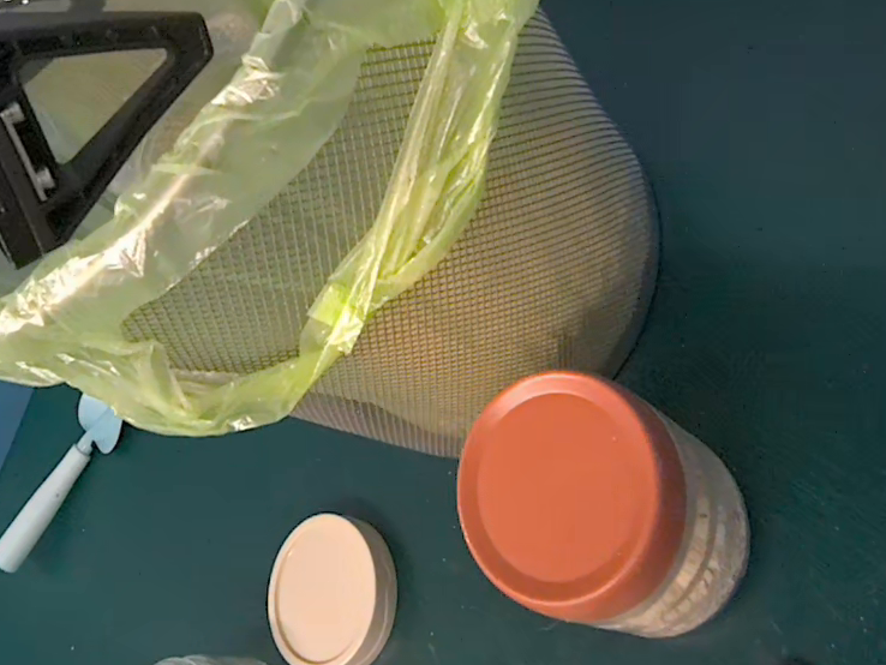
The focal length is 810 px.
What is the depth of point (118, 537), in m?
0.612
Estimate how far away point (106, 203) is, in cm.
23.9
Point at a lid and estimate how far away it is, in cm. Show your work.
Pixel: (573, 461)
Edges: (458, 497), (682, 497)
Apparent span = 682 − 458 = 224 px
Physical span ≈ 8.1 cm
Depth = focal length × physical span / apparent span = 810 × 8.1 / 224 = 29.3 cm
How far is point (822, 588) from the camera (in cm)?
32.5
